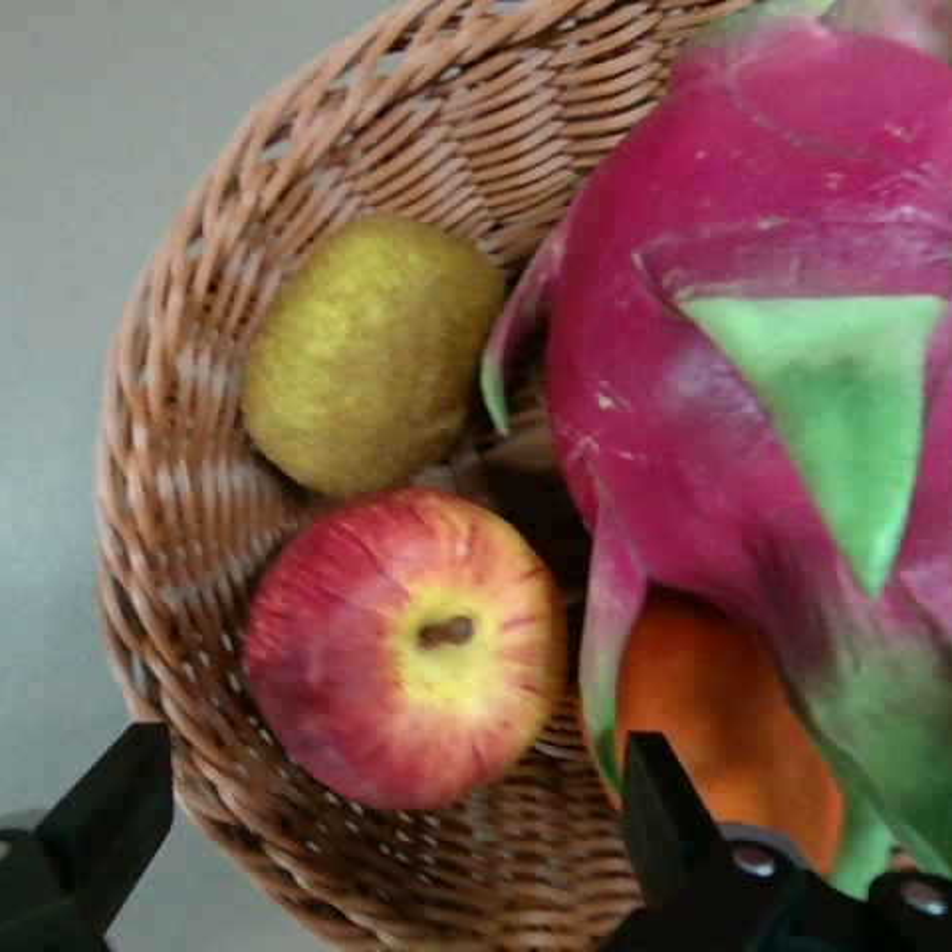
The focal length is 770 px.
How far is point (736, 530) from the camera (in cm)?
12.9
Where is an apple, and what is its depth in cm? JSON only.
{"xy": [407, 649], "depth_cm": 15.8}
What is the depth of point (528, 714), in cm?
16.6
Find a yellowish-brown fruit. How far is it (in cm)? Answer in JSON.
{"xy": [363, 357], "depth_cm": 16.7}
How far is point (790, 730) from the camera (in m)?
0.15
